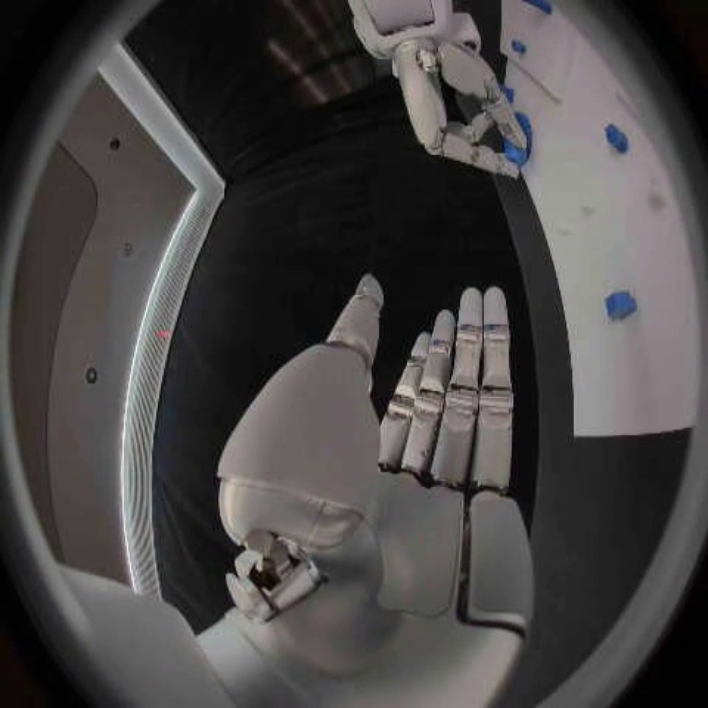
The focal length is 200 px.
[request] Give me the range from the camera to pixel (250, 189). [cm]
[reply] about 118.4 cm
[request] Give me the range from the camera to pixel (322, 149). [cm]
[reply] about 105.6 cm
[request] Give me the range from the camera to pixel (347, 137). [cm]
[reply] about 102.6 cm
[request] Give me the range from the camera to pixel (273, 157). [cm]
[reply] about 118.0 cm
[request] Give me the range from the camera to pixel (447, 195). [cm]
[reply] about 68.9 cm
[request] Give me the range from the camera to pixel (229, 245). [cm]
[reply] about 103.1 cm
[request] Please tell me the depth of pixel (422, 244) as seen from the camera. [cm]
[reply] about 66.1 cm
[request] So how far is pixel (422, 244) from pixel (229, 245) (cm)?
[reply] about 111.7 cm
